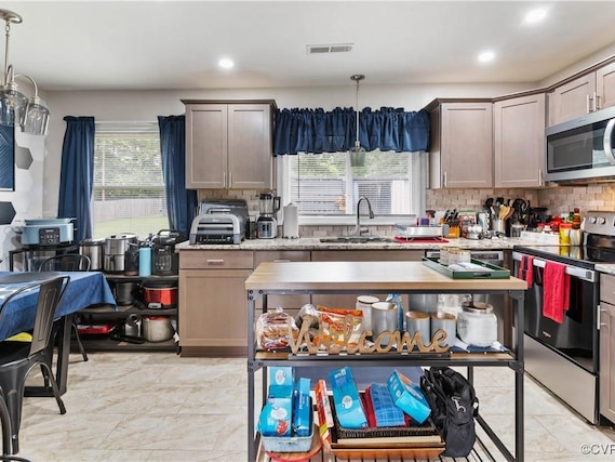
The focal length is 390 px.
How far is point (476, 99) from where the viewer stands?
11.6ft

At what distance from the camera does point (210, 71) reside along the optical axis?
3.53 meters

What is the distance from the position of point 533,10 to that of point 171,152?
319cm

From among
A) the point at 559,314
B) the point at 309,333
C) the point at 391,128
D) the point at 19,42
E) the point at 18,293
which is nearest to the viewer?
the point at 309,333

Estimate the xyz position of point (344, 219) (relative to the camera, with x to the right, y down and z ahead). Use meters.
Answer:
(0.37, -0.12, 3.96)

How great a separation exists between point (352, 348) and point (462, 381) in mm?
514

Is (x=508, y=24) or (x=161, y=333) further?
(x=161, y=333)

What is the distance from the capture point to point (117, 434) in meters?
2.15

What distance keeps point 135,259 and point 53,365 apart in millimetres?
1050

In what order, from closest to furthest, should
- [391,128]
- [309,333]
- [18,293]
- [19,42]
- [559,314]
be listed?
[309,333] → [18,293] → [559,314] → [19,42] → [391,128]

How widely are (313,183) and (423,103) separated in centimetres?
134

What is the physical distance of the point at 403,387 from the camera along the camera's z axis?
5.09 ft

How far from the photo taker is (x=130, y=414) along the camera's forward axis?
2.35m

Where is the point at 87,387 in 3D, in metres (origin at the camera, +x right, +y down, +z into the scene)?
(-1.54, 1.10, 2.71)

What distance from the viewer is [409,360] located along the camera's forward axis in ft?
4.79

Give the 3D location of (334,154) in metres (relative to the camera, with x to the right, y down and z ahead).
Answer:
(0.27, -0.78, 3.97)

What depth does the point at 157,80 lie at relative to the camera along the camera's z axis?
374cm

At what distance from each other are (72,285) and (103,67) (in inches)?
78.5

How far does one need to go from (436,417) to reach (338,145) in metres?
2.81

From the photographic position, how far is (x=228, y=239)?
10.9 feet

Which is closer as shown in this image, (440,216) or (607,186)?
(607,186)

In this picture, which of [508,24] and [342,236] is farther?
[342,236]

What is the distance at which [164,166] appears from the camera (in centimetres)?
390
